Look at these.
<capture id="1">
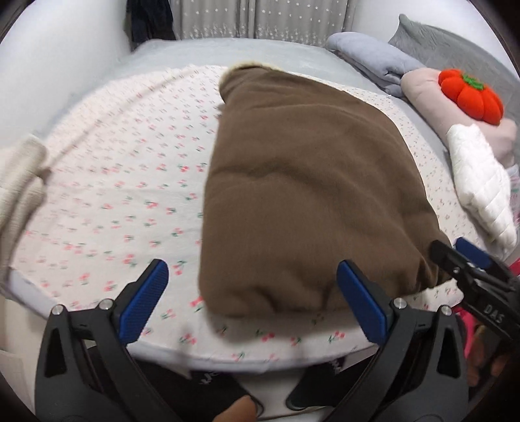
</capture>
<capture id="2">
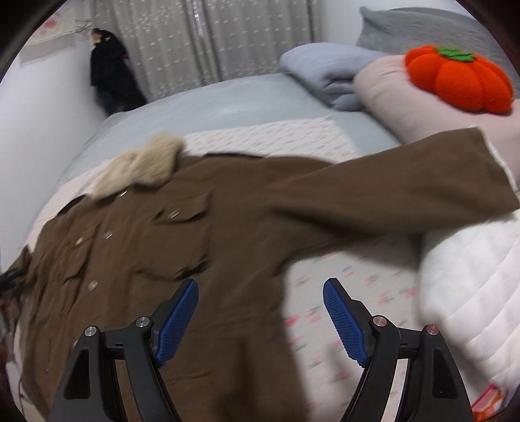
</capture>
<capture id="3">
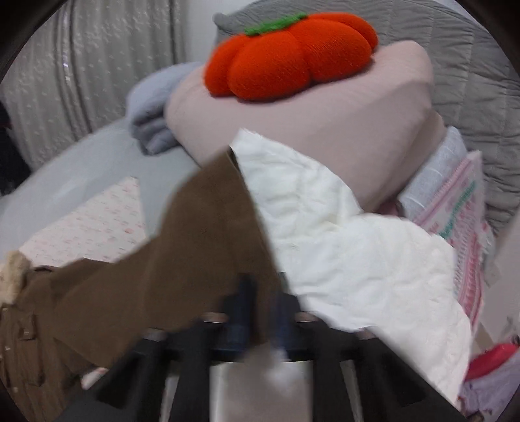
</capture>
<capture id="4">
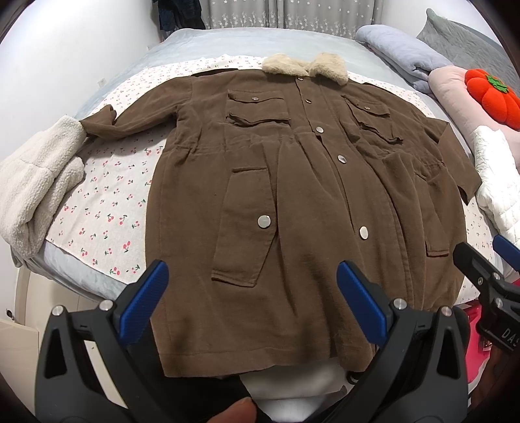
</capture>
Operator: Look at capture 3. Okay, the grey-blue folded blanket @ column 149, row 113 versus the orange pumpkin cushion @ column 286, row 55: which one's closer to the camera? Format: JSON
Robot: {"value": "orange pumpkin cushion"}
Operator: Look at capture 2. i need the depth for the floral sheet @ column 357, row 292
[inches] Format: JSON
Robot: {"value_in": 8.1}
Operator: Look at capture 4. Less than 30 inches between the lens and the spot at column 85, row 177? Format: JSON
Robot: {"value": true}
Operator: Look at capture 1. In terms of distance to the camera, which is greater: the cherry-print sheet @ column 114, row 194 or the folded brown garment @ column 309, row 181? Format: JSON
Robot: {"value": "cherry-print sheet"}
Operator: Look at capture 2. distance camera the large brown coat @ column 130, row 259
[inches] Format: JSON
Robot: {"value_in": 10.0}
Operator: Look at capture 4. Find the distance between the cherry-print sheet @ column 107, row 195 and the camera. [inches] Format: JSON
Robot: {"value_in": 10.9}
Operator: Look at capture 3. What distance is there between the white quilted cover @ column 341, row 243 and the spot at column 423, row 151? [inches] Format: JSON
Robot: {"value_in": 9.9}
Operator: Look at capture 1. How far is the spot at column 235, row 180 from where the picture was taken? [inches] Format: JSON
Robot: {"value_in": 7.0}
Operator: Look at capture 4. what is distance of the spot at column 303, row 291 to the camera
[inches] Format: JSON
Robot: {"value_in": 7.1}
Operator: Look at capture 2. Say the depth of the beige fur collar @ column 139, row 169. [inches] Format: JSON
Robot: {"value_in": 14.0}
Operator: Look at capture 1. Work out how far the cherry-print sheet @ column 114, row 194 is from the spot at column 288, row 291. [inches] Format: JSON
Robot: {"value_in": 10.8}
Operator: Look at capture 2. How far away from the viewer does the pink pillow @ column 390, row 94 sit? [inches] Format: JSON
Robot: {"value_in": 15.1}
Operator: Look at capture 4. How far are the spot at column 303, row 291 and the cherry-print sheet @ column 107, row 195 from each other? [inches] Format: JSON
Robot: {"value_in": 13.1}
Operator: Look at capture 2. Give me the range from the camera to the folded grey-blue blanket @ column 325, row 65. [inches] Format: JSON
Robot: {"value_in": 21.7}
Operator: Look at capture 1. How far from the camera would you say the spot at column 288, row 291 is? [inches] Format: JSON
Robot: {"value_in": 4.9}
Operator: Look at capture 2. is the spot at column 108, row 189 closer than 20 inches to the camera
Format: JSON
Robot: {"value": true}
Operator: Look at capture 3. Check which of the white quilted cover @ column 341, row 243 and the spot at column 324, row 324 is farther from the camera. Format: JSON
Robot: {"value": "white quilted cover @ column 341, row 243"}
